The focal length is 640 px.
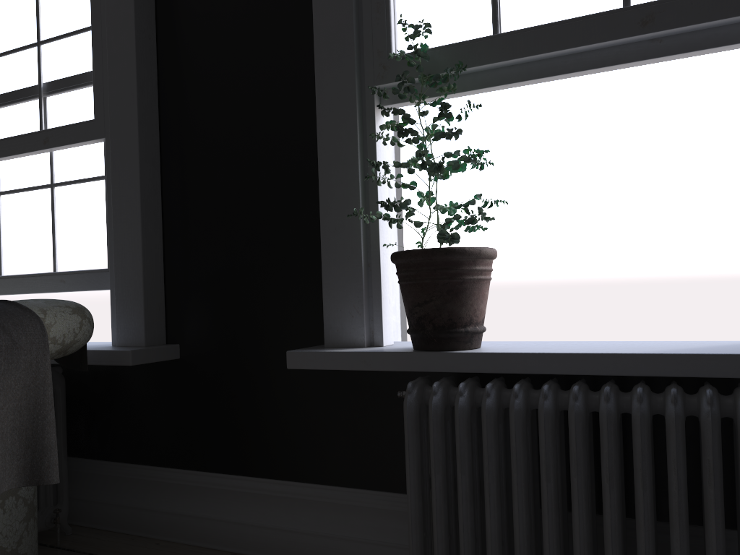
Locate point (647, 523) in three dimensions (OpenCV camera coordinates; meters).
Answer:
(0.77, 0.65, 1.78)

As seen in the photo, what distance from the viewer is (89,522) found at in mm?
3200

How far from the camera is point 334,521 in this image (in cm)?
262

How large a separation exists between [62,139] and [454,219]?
6.98ft

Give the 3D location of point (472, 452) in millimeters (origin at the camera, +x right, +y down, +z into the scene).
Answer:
(337, 531, 2097)

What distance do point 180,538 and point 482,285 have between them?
188 centimetres

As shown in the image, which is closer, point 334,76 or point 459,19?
point 459,19

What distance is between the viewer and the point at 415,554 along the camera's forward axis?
6.81 ft

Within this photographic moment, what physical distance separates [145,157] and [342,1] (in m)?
1.16

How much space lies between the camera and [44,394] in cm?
195

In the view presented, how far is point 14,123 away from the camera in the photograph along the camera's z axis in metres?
3.36

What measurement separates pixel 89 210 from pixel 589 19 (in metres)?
2.44

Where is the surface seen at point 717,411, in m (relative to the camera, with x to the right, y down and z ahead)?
(0.93, 0.32, 1.72)

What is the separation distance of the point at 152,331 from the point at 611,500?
207 centimetres

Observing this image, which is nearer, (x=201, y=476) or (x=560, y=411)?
(x=560, y=411)

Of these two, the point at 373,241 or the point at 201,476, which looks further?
the point at 201,476

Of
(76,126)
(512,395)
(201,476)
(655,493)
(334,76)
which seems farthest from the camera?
(76,126)

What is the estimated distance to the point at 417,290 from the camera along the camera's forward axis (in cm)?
214

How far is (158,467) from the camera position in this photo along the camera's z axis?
10.00ft

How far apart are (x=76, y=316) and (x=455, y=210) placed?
140cm

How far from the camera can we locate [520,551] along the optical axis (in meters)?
1.93

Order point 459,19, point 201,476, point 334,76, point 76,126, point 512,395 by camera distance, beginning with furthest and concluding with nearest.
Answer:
point 76,126
point 201,476
point 334,76
point 459,19
point 512,395

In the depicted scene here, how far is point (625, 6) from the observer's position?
205cm
